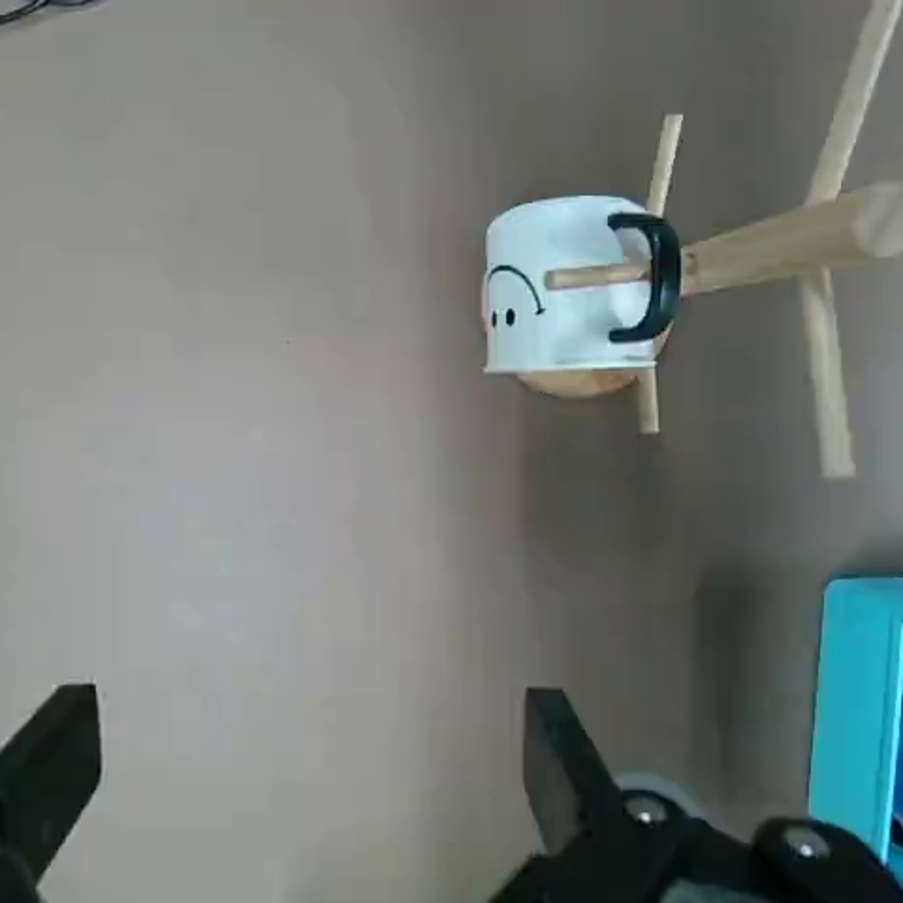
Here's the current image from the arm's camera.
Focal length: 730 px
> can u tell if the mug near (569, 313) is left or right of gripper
The mug near (569, 313)? right.
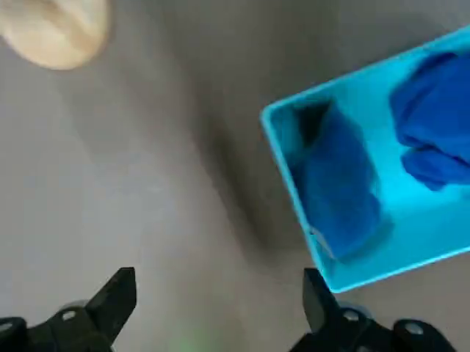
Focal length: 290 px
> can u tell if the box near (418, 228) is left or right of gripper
The box near (418, 228)? right.
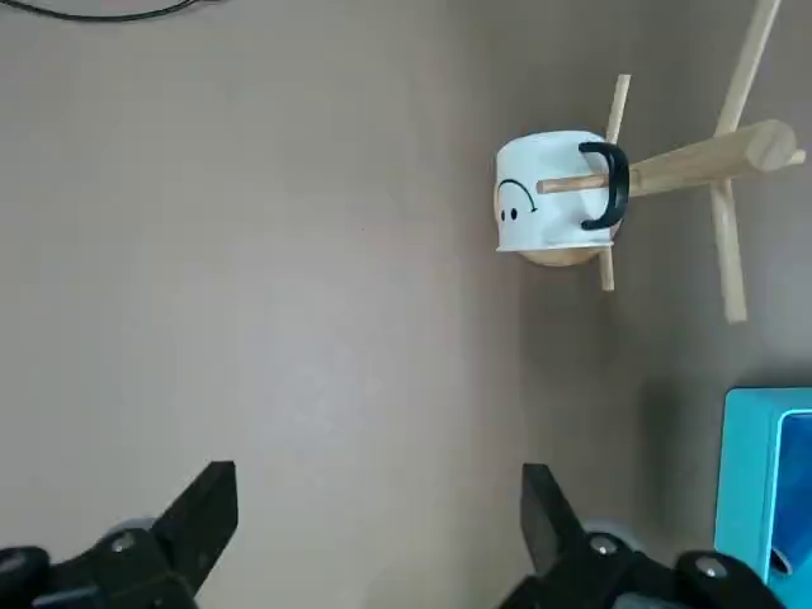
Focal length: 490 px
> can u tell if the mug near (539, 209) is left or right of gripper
The mug near (539, 209)? right.
